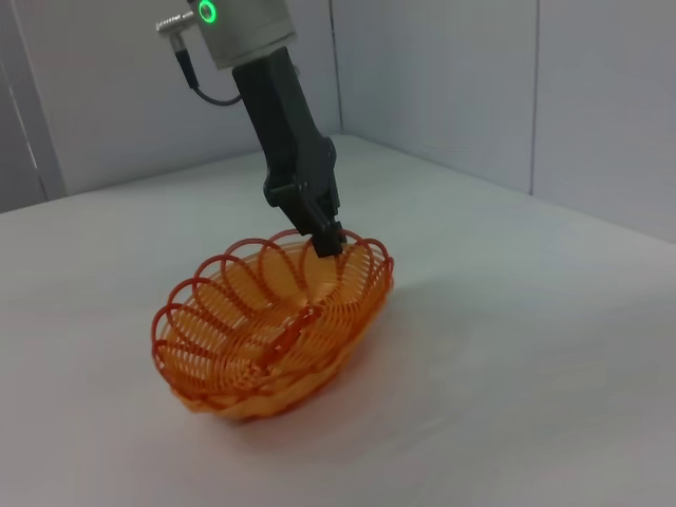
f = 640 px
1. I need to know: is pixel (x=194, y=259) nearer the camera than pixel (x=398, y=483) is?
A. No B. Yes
A.
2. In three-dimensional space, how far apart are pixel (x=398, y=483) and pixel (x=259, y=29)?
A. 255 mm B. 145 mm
A.
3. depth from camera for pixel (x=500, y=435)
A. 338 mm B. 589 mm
A.
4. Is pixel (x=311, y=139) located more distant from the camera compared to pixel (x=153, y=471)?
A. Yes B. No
A.
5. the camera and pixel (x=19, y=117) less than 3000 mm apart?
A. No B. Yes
B.
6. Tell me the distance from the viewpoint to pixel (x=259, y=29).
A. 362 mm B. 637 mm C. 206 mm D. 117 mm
A.
